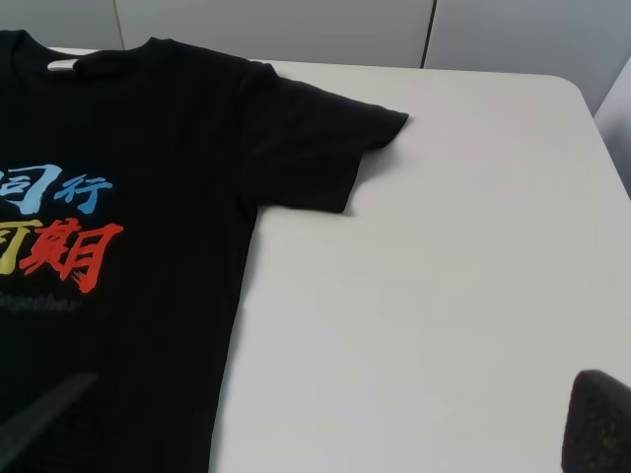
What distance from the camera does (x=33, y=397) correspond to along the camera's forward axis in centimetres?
38.4

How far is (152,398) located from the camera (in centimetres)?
38.3

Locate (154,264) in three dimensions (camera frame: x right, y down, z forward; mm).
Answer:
(-122, 19, 457)

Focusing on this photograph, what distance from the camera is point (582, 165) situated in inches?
22.00

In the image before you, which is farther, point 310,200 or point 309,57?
point 309,57

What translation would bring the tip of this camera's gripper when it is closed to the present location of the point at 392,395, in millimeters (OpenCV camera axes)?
(48, 73, 278)

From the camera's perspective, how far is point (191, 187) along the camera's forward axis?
20.22 inches

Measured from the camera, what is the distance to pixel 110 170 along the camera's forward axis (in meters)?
0.523

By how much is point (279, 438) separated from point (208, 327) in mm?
94

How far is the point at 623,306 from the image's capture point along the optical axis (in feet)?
1.494

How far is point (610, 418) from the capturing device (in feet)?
0.330

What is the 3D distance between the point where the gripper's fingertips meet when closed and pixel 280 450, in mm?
271

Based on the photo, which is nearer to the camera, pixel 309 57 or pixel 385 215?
pixel 385 215

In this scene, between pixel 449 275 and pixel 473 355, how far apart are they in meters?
0.070

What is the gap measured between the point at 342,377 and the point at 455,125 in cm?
30.3

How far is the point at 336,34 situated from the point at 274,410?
52.8cm

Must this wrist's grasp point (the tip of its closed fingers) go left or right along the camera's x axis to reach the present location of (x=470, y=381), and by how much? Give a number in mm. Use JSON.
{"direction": "right", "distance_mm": 103}

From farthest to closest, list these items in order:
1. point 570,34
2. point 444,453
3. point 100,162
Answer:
point 570,34 → point 100,162 → point 444,453

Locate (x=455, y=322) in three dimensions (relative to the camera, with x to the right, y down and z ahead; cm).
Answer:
(10.5, 6.1, 43.7)

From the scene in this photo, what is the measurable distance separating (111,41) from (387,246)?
521 millimetres

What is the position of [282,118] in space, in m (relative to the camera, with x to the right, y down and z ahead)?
(-0.030, -0.118, 0.575)

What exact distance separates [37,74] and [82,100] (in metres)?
0.061

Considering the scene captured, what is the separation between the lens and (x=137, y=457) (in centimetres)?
35.8

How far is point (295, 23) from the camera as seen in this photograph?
751 millimetres

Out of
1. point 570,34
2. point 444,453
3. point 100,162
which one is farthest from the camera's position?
point 570,34

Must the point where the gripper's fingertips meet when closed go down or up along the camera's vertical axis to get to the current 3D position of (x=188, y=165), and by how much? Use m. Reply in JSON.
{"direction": "up", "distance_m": 0.098}

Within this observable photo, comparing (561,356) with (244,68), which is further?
(244,68)
